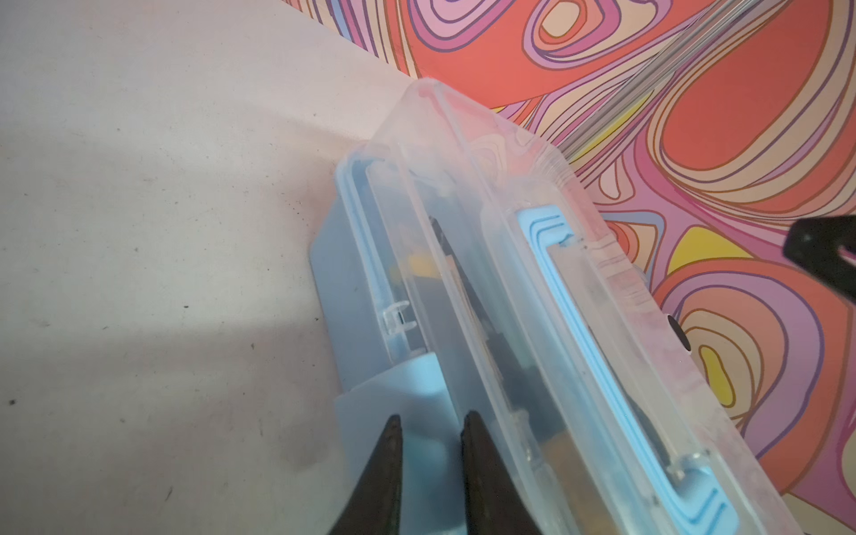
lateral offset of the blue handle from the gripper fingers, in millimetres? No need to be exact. Right 89mm
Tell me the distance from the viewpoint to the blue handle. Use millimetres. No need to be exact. 99mm
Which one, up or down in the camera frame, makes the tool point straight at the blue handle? Down
